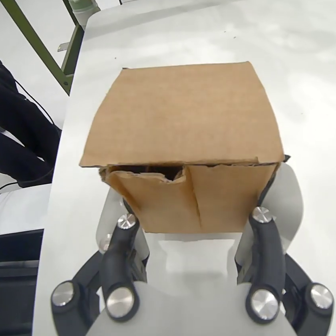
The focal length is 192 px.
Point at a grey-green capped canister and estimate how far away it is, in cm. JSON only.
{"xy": [83, 3], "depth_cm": 56.4}
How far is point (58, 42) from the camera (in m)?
1.546
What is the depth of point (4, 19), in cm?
204.1
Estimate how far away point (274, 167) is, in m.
0.073
